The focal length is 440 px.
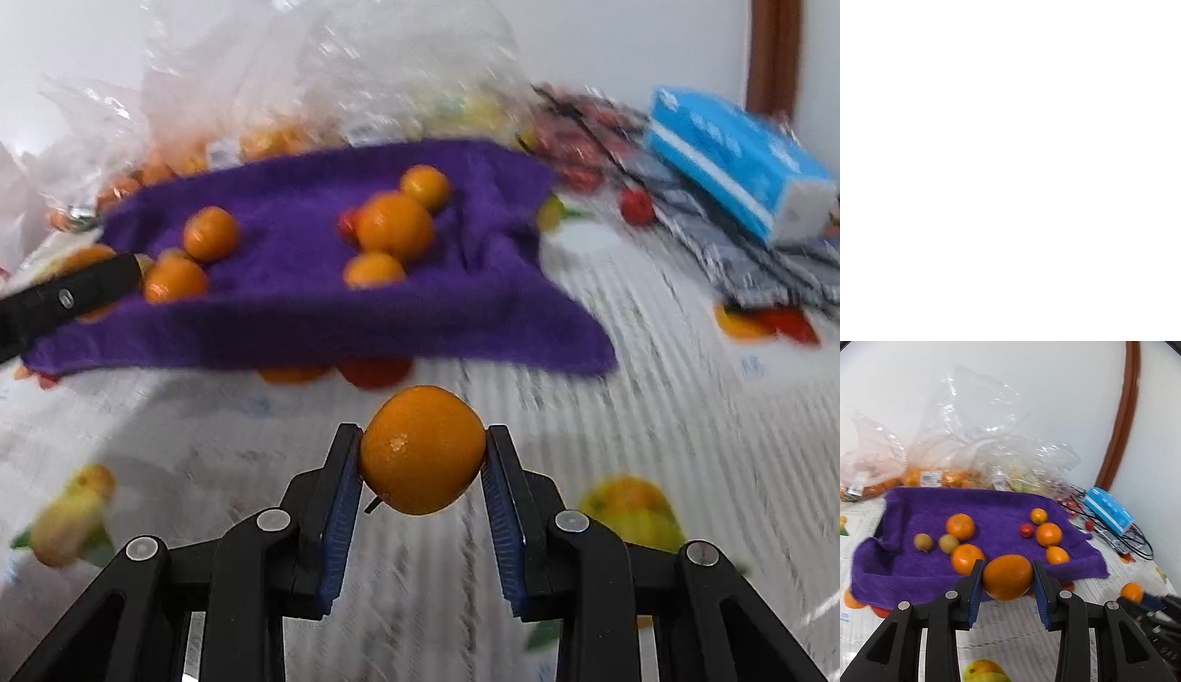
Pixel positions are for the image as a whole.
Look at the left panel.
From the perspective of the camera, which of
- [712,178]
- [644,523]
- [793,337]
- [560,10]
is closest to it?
[644,523]

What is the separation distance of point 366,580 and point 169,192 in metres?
0.387

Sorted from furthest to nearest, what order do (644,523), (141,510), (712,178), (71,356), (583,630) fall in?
(712,178)
(71,356)
(141,510)
(644,523)
(583,630)

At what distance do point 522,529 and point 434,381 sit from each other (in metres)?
0.128

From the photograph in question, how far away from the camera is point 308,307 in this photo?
0.196 meters

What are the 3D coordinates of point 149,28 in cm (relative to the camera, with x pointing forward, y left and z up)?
(22.1, 20.5, 23.2)

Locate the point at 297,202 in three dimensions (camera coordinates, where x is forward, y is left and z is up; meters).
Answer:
(0.351, 0.104, 0.117)

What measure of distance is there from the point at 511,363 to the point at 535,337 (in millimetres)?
17

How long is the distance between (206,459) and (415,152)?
27.6cm

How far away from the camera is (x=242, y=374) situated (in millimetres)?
218

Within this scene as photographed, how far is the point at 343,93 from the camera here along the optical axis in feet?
1.105

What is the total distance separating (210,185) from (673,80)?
0.548m

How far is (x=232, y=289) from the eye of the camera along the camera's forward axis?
0.267 metres

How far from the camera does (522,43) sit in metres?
0.417

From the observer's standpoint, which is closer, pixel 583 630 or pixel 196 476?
pixel 583 630

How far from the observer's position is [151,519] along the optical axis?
15.7 cm

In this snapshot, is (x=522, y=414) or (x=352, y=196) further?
(x=352, y=196)

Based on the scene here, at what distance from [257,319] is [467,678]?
17.5cm

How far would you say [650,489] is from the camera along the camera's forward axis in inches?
5.82

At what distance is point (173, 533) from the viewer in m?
0.152

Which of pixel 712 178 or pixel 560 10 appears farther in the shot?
pixel 560 10

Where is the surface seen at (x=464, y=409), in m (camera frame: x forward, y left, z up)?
(0.109, -0.011, -0.017)

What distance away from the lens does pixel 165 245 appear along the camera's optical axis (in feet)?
1.086
